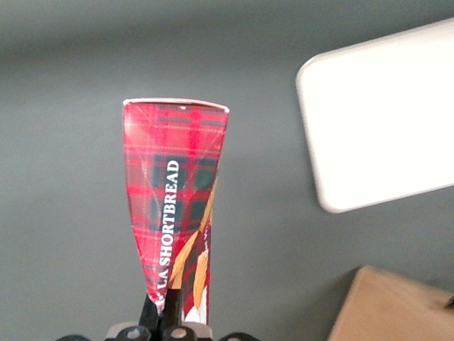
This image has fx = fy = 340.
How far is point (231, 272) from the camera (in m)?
0.63
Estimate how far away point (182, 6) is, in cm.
54.5
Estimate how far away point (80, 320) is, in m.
0.66
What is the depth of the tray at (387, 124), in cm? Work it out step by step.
Actual span ≈ 26.9 cm
Edges: (375, 40), (412, 194)
Apparent span = √((412 - 375)² + (194 - 40)²) = 158 px
Distance from the camera = focal length · actual span / apparent span = 340 · 26.9 / 158 = 57.9 cm
